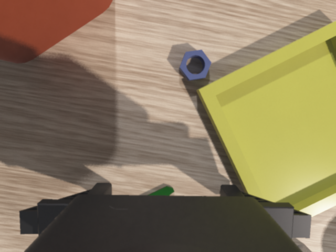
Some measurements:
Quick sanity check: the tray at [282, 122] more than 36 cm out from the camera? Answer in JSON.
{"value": false}

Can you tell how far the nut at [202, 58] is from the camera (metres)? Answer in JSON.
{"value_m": 0.148}

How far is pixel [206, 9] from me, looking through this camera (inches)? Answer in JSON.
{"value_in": 6.0}

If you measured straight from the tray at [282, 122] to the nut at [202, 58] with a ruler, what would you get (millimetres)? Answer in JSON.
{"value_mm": 64}

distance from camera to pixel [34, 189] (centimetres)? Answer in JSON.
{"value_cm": 16.1}

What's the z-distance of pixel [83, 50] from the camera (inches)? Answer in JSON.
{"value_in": 6.0}

